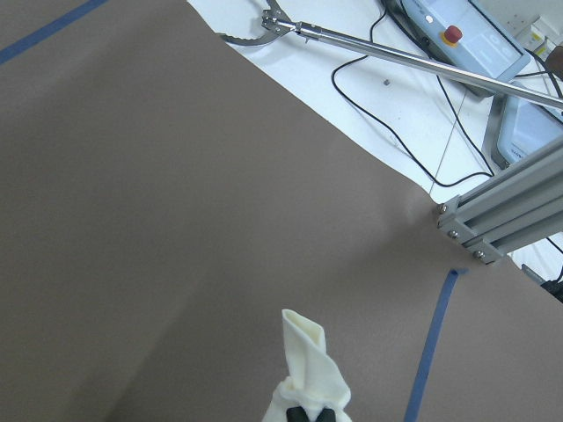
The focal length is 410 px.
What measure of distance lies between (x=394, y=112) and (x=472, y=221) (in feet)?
0.967

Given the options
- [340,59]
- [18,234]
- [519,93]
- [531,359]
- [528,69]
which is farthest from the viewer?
[528,69]

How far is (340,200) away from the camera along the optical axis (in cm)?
36.2

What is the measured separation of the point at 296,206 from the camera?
0.340 meters

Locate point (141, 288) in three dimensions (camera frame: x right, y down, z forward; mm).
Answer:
(-91, 49, 264)

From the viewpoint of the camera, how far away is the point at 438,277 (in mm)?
368

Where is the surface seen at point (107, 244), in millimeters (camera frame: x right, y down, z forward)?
(-114, 21, 267)

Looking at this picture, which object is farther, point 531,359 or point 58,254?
point 531,359

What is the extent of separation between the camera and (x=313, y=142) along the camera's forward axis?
37.9 centimetres

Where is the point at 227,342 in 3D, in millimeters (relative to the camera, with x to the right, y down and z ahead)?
(-36, 85, 271)

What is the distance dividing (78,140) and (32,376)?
157mm

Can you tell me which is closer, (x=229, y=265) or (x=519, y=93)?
(x=229, y=265)

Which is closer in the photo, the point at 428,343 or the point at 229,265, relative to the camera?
the point at 229,265

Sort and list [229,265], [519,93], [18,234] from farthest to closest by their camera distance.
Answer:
[519,93], [229,265], [18,234]

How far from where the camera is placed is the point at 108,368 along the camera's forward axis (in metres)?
0.237

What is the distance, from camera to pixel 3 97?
0.281 m

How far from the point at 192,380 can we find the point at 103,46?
10.54 inches

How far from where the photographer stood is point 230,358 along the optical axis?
0.876 feet

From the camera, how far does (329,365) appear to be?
0.571 ft

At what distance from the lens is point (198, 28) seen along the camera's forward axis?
0.383 metres

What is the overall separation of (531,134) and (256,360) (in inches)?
25.57

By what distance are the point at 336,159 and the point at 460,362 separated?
0.204 metres

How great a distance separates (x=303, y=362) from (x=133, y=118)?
0.231m
